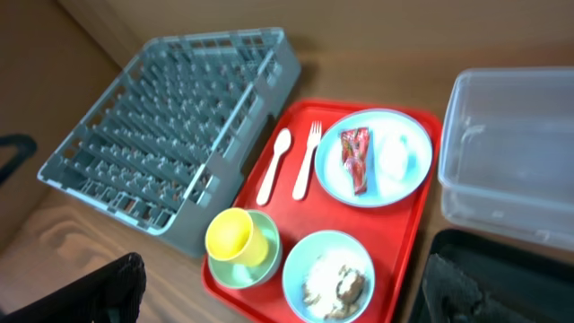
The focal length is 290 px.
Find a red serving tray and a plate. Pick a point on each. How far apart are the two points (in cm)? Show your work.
Red serving tray: pixel (383, 225), depth ≈ 42.5 cm
Plate: pixel (389, 124), depth ≈ 50.1 cm
Difference in the image plane ≈ 16.2 cm
Depth difference = 50.1 - 42.5 = 7.6 cm
Straight-line distance = √(difference in the image plane² + depth difference²) = √(16.2² + 7.6²) = 17.9 cm
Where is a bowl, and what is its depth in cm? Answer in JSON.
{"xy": [324, 240], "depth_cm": 42.6}
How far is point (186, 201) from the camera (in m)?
0.463
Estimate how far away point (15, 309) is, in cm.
61.3
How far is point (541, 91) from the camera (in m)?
0.369
